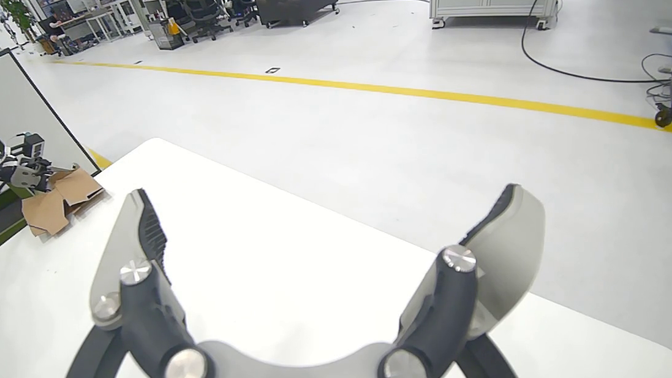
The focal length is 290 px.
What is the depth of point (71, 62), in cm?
356.4
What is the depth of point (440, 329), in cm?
6.5
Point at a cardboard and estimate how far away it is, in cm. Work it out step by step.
Pixel: (48, 211)
Opposite edges: (29, 225), (90, 175)
Span in the image = √((90 − 29)² + (225 − 175)²) = 79 px
Real span ≈ 14.8 cm
Distance from the camera = focal length × real span ÷ span in the image = 290 × 14.8 ÷ 79 = 54.3 cm
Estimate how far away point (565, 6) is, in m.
2.751
